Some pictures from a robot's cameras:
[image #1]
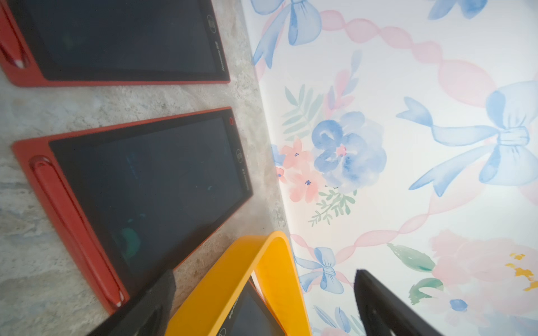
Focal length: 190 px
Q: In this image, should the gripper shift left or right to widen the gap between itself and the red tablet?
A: Right.
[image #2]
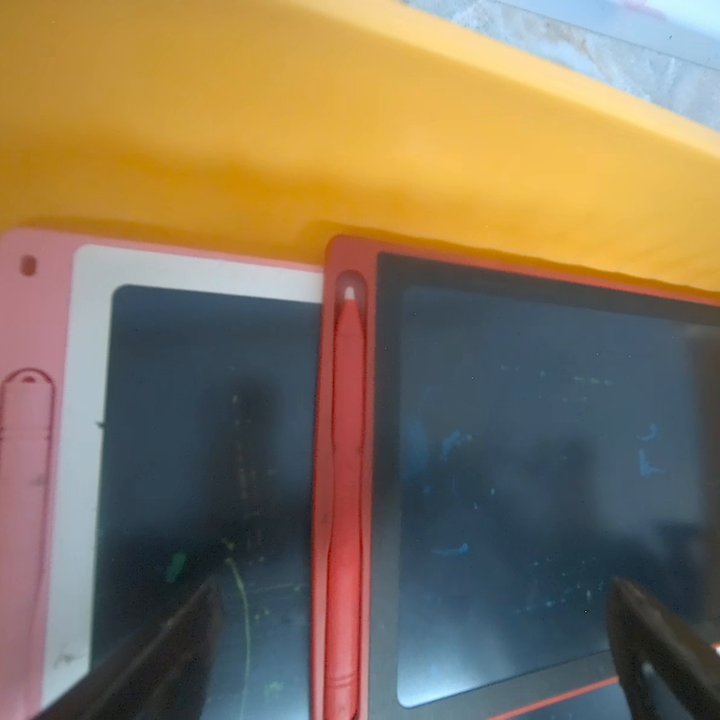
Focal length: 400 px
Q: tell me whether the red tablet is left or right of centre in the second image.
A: Right.
